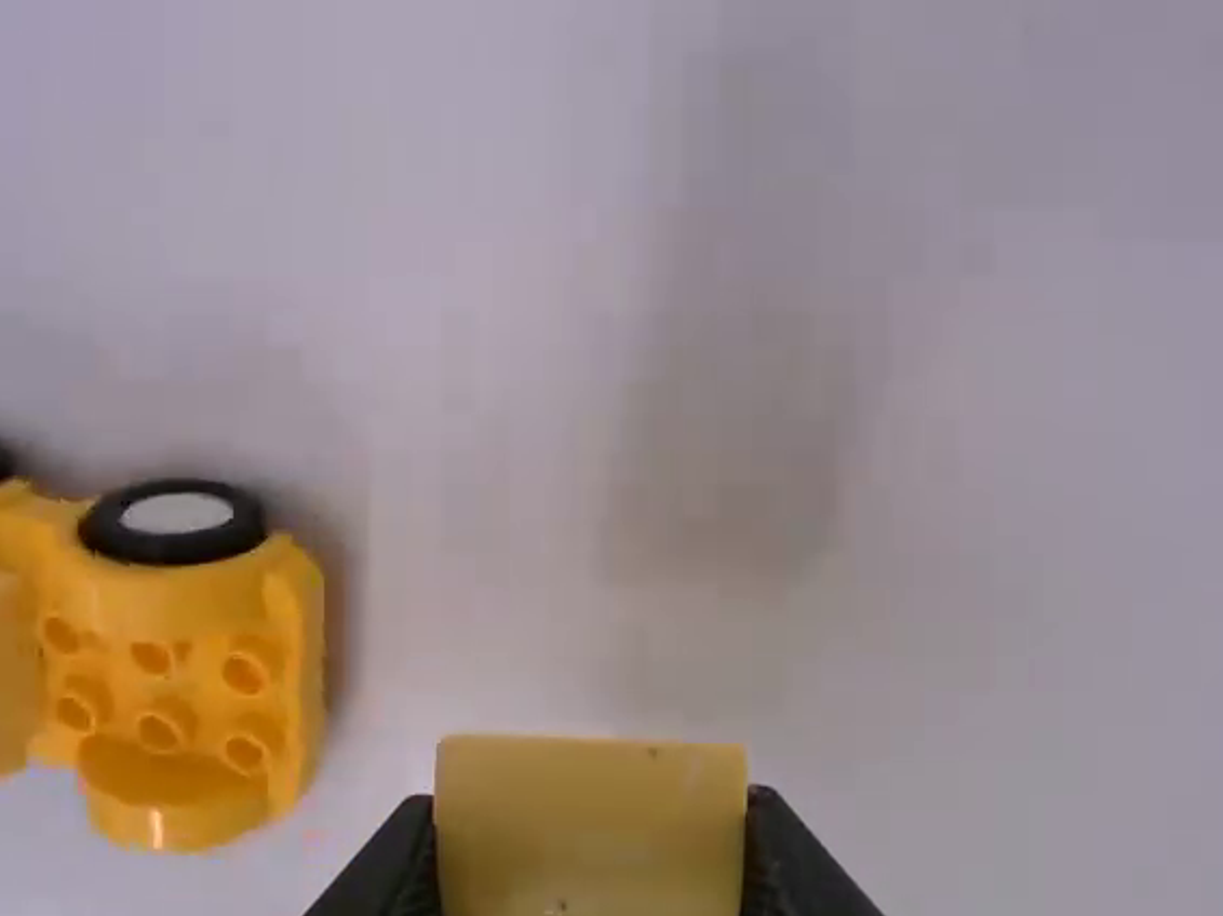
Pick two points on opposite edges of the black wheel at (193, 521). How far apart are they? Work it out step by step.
Actual span ~ 2.8 cm
Edge pixels: (81, 521), (264, 521)
Span in the image = 264 - 81 = 183 px
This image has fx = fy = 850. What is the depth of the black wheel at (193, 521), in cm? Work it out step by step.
Distance = focal length * actual span / span in the image = 850 * 2.8 / 183 = 13.0 cm
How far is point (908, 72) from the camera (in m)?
0.110
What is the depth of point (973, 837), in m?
0.158
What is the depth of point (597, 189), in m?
0.121
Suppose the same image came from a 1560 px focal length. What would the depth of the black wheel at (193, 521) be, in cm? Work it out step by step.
Distance = focal length * actual span / span in the image = 1560 * 2.8 / 183 = 23.9 cm
